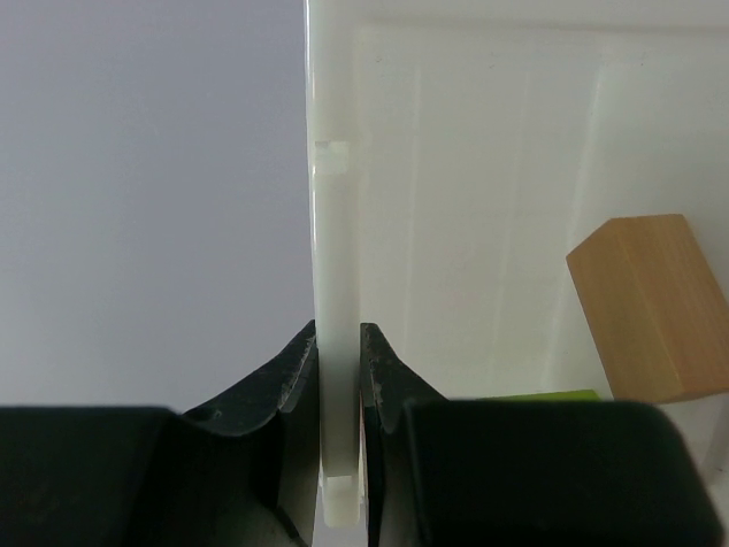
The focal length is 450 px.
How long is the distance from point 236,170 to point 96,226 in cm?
17.1

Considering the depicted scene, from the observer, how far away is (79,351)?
0.507m

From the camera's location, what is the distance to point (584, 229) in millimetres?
198

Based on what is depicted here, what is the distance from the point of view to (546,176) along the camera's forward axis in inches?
7.44

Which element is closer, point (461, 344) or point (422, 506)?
point (422, 506)

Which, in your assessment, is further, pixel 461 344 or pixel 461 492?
pixel 461 344

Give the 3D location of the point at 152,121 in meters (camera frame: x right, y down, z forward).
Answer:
(-0.237, -0.170, 0.499)

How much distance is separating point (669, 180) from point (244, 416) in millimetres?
194

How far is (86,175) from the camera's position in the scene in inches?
19.63

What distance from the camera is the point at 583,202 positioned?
0.195 m

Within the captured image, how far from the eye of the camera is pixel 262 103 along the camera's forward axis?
0.509 meters

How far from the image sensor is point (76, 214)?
1.642 feet

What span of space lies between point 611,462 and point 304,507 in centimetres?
8.0

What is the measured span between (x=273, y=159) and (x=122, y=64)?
193 mm

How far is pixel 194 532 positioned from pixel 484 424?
0.031 m

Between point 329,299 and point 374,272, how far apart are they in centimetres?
9.4

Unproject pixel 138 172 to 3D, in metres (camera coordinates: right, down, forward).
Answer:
(-0.255, -0.113, 0.503)

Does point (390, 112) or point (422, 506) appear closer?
point (422, 506)

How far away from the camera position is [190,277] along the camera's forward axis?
0.516m

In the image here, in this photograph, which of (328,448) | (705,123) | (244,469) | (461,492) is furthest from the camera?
(705,123)

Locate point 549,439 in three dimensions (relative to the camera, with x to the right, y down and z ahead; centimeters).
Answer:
(1.3, 1.2, 3.2)

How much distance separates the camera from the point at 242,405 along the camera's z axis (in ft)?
0.257

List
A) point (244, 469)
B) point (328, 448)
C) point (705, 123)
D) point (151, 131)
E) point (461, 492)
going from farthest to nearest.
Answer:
point (151, 131) → point (705, 123) → point (328, 448) → point (244, 469) → point (461, 492)
